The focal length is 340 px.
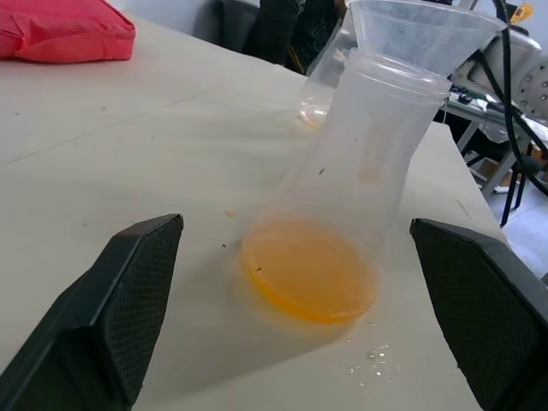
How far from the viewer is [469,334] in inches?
2.81

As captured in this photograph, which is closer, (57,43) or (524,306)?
(524,306)

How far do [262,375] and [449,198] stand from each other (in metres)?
0.317

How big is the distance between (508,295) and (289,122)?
1.292ft

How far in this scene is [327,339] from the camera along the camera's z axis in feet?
0.545

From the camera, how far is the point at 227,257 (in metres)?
0.191

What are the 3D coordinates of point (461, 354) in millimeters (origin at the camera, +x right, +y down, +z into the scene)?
(42, 33, 74)

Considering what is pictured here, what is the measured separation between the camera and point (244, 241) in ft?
0.676

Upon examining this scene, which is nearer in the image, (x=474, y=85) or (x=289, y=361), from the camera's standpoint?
(x=289, y=361)

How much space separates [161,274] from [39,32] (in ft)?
1.345

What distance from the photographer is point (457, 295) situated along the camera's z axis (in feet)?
0.252

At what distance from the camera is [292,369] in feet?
0.485

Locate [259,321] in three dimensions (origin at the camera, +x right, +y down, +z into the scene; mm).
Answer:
(-7, 55, 163)

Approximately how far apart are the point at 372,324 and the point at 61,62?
0.432 meters

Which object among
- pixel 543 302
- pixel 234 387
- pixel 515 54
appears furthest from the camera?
pixel 515 54

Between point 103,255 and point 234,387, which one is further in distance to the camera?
point 234,387

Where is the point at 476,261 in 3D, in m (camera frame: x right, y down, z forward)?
(0.043, 0.011, 0.070)

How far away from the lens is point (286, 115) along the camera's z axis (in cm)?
45.3

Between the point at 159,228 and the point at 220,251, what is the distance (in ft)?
0.372

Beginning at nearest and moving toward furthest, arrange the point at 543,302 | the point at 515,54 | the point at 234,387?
the point at 543,302, the point at 234,387, the point at 515,54

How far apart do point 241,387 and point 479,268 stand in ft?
0.340

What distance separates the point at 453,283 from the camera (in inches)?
3.10

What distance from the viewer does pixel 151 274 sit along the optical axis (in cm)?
7.6
